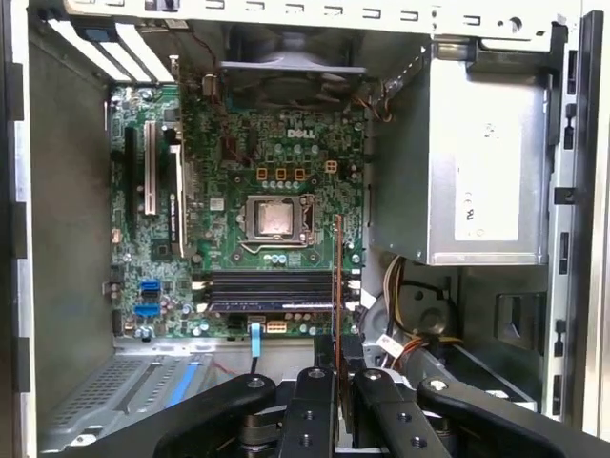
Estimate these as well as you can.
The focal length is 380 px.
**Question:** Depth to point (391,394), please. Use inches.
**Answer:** 4.3 inches.

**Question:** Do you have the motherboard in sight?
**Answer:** Yes.

